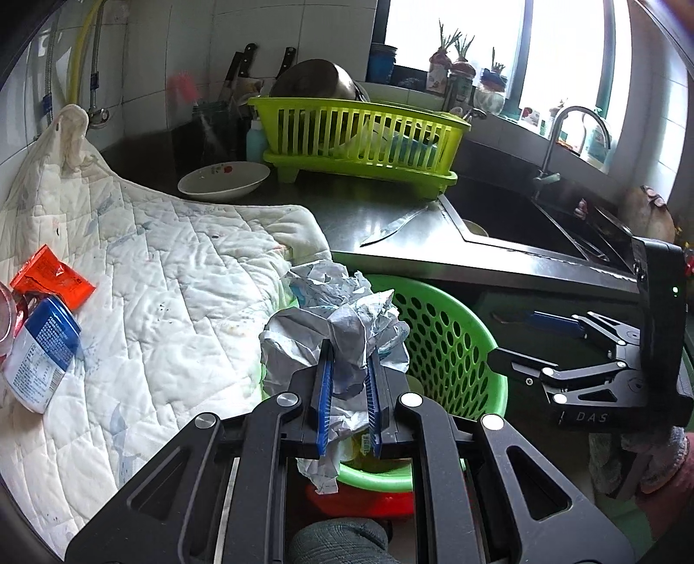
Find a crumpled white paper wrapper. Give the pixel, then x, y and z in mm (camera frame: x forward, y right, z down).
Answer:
(334,321), at (111, -6, 17)

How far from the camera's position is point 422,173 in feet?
1.566

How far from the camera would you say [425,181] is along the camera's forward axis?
0.495 m

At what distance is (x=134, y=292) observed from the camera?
9.11 inches

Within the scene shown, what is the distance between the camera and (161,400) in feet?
0.518

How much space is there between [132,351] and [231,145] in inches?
23.78

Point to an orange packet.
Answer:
(52,278)

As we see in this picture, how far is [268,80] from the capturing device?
1.922 feet

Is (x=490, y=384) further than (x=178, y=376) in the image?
Yes

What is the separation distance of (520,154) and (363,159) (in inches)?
25.12

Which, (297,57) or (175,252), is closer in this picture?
(175,252)

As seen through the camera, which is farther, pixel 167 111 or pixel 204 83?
pixel 204 83

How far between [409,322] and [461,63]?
0.802 metres

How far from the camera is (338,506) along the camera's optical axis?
314 mm

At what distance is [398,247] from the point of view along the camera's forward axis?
37.5cm

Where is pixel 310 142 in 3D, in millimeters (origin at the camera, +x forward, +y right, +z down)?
(450, -73, -258)

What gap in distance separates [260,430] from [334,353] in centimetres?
5.3

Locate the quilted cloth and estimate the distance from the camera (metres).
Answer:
(165, 278), 0.256 metres

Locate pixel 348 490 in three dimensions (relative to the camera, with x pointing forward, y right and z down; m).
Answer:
(0.335, 0.000, 0.340)

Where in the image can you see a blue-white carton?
(39, 352)

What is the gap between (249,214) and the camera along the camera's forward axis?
36.6 centimetres

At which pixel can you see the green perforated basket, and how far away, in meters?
(451, 339), 0.351 meters
